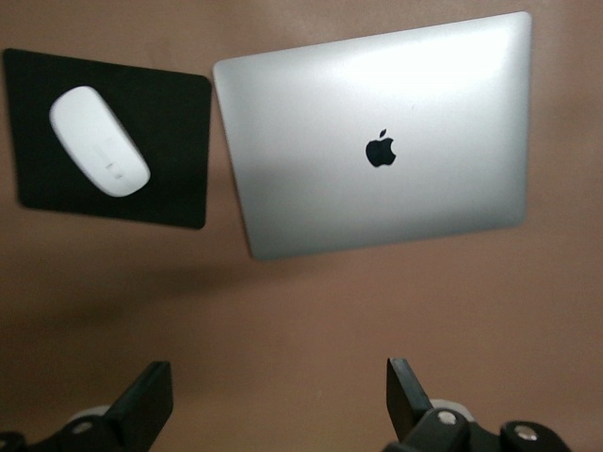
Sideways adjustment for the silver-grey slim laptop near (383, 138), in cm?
9.0 cm to the right
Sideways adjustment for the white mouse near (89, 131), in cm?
20.1 cm to the left
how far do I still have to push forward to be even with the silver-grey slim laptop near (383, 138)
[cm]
Roughly 21.8 cm
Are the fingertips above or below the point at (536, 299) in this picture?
Below
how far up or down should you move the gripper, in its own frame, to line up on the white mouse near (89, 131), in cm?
14.1 cm up
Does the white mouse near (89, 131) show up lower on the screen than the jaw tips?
No
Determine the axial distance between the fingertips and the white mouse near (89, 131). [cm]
Roughly 20.2 cm
